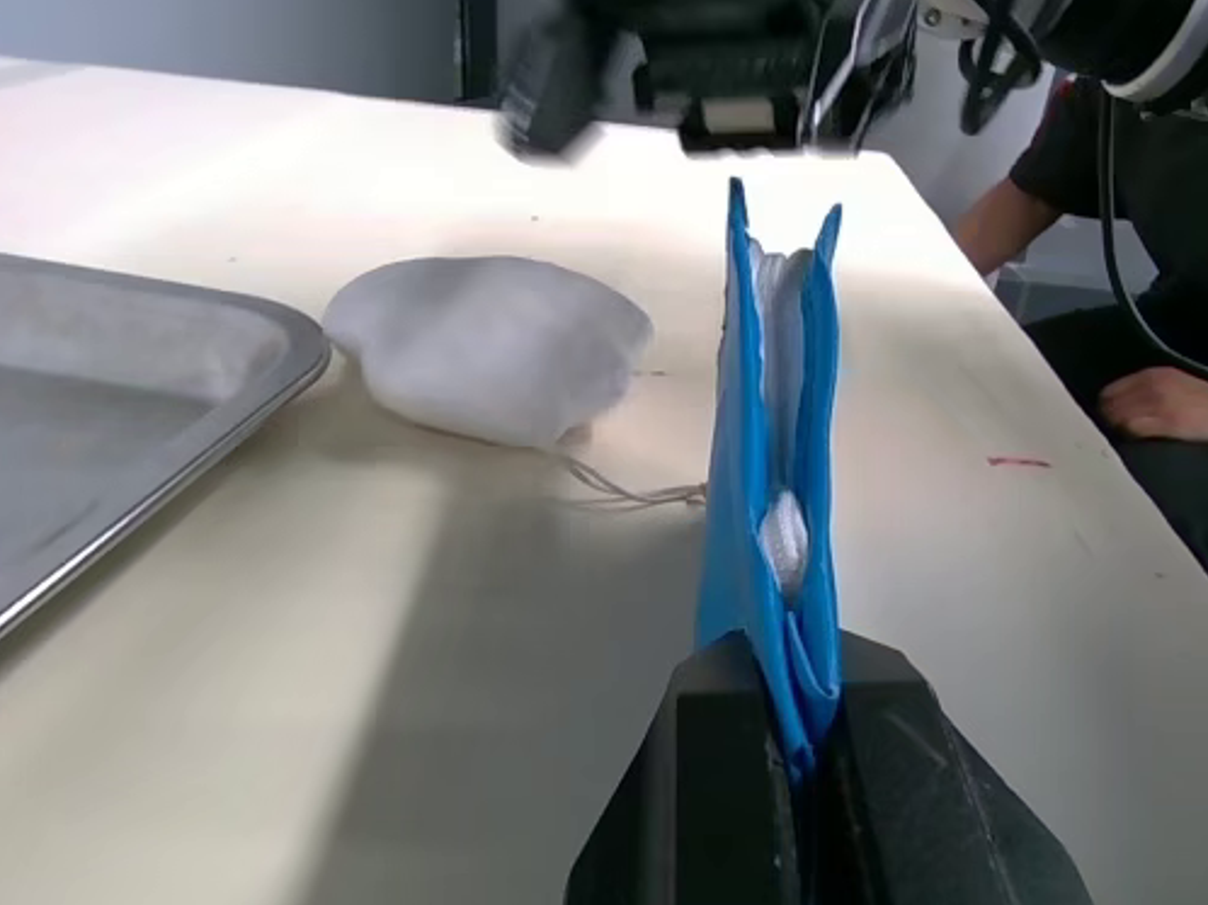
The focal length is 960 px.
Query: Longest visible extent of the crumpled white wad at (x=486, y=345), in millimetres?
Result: About 92 millimetres, I think.
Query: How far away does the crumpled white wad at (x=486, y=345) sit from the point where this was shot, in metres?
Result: About 0.268 metres from the camera.
